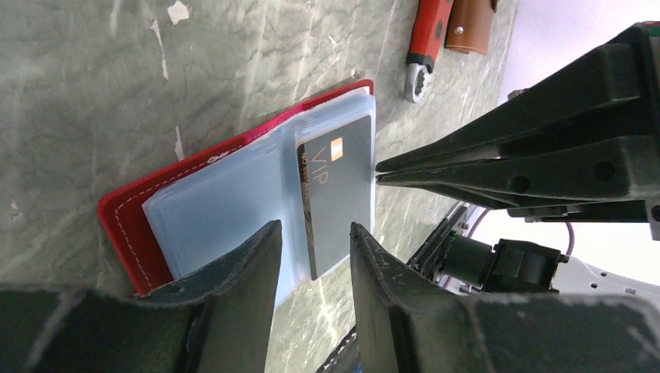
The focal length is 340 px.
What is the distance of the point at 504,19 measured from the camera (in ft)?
1.54

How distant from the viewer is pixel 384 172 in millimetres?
201

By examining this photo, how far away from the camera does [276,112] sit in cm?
15.7

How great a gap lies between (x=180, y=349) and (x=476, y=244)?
1.571 ft

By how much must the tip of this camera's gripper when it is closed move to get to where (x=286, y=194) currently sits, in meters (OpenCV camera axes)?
(-0.014, -0.015, 0.010)

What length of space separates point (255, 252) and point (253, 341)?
25 millimetres

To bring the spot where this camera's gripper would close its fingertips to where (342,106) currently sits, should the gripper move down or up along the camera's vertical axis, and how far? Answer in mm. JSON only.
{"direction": "up", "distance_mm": 60}

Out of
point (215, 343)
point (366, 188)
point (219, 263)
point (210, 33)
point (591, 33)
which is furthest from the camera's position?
point (591, 33)

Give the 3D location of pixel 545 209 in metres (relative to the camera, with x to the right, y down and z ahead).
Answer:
(0.110, 0.011, 0.170)

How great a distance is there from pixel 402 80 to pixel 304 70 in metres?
0.12

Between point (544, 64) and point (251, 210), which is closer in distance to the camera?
point (251, 210)

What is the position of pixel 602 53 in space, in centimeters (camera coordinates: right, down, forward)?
(9.7, -4.8, 11.7)

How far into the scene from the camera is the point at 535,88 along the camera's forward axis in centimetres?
14.1

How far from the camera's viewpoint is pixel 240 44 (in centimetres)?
13.1

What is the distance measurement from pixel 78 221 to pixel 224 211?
0.153ft

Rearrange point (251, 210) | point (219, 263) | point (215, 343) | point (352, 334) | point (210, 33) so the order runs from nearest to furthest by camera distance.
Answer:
point (215, 343) → point (219, 263) → point (210, 33) → point (251, 210) → point (352, 334)

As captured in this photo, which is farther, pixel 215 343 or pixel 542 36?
pixel 542 36

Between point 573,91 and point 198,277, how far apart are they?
14.6 centimetres

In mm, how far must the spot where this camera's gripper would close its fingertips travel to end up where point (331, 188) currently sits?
33

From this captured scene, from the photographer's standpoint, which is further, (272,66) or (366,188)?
(366,188)

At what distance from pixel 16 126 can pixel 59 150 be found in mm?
11

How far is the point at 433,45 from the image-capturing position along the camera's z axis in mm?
250

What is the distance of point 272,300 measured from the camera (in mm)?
125

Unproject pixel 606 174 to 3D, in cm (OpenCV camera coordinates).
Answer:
(9.9, -0.5, 11.8)

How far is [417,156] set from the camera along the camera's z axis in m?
0.18

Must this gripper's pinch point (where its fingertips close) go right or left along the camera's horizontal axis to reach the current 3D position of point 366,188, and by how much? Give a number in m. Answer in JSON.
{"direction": "right", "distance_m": 0.029}

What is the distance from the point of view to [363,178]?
197 mm
